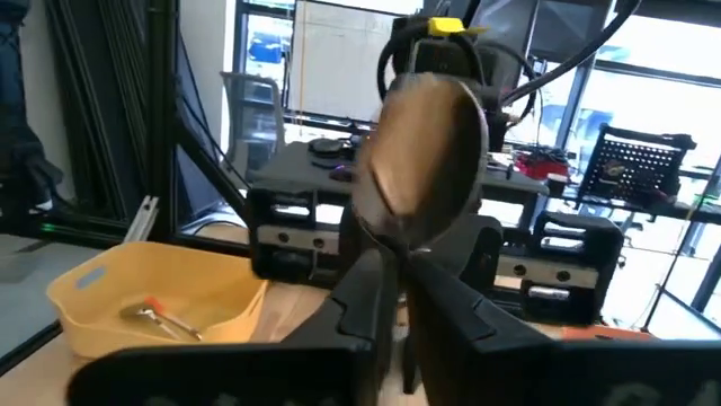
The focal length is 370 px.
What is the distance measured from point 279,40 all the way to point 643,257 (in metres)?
3.615

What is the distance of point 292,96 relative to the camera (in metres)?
3.161

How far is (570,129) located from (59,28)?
3.879 meters

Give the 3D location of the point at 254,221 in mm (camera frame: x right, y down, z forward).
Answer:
(-61, 10, 198)

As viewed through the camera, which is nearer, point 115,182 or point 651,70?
point 115,182

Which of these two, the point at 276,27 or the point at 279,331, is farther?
the point at 276,27

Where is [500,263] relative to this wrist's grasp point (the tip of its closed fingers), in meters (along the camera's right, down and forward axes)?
(0.053, 0.010, 0.065)

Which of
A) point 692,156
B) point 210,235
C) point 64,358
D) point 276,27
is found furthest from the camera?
point 276,27

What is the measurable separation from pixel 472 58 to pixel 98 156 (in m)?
2.740

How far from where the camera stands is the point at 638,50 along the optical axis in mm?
3177

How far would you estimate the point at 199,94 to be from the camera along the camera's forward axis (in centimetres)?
310.0

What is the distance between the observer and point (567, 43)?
3.197 meters

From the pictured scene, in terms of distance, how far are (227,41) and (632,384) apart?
11.413 ft

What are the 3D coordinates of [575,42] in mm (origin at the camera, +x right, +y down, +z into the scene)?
(1833, -1420, 3189)

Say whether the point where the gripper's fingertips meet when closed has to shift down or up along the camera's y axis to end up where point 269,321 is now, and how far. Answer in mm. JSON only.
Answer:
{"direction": "down", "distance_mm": 143}

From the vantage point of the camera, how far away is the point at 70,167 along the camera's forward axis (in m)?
2.456

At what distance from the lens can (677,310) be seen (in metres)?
2.633

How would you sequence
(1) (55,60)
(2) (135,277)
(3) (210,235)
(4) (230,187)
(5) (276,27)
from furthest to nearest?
(5) (276,27) > (1) (55,60) > (3) (210,235) > (4) (230,187) > (2) (135,277)

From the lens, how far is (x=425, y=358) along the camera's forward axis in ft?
0.270

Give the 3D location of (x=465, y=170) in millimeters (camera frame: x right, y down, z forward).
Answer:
(27, -9, 100)

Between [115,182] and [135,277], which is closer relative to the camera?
[135,277]

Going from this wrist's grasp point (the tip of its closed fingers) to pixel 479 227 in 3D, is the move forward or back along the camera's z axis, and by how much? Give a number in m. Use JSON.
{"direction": "forward", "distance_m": 0.053}

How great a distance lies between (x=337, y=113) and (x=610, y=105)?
2483 millimetres

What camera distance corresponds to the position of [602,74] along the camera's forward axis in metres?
3.250

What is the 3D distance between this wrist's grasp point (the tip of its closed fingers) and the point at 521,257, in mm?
91

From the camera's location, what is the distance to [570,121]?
132.12 inches

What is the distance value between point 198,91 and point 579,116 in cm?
340.9
